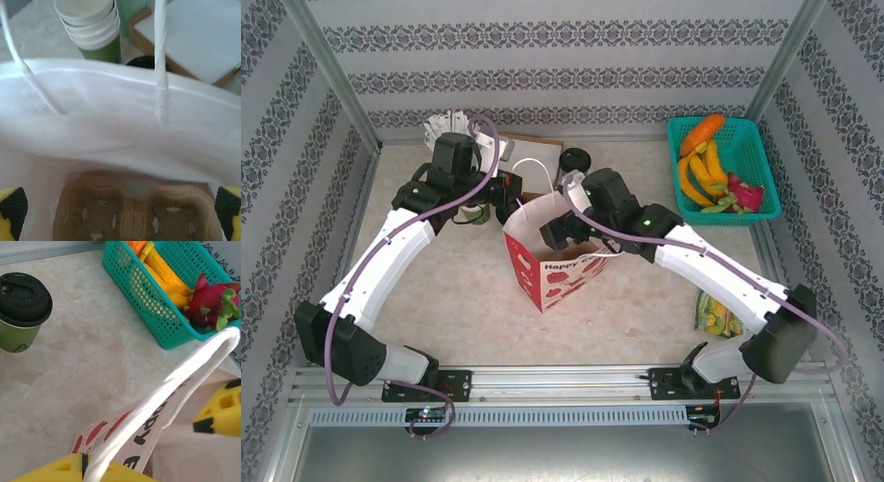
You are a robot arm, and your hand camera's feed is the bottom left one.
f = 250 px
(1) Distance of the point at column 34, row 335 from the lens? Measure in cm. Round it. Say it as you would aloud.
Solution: thirty-eight centimetres
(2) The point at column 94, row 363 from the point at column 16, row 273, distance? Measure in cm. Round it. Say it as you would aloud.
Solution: twenty-one centimetres
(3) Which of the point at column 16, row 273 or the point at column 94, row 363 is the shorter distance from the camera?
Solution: the point at column 16, row 273
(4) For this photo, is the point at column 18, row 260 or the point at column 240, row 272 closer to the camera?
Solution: the point at column 18, row 260
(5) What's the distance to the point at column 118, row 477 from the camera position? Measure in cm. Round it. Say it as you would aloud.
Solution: seven centimetres
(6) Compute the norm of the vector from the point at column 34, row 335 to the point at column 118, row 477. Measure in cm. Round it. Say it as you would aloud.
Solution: thirty-four centimetres
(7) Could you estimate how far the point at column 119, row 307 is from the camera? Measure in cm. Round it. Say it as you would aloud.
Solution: fifty-nine centimetres
